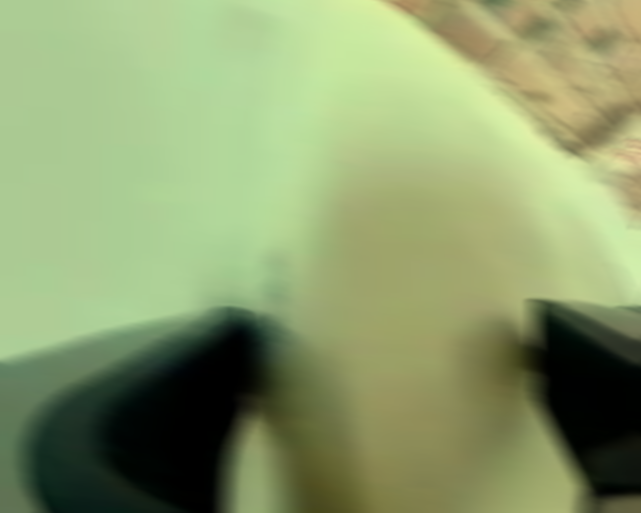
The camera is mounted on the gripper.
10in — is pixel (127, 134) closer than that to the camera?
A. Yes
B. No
A

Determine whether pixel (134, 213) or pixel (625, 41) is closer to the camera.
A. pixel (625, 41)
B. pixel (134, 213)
B

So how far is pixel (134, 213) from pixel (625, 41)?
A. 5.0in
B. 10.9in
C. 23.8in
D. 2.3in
C

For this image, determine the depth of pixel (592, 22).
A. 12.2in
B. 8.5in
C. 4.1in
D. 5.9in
A

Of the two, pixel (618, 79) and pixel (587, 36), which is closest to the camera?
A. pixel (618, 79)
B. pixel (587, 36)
B

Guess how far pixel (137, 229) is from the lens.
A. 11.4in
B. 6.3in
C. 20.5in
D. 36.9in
B

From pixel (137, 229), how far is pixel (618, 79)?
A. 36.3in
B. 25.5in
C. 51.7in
B

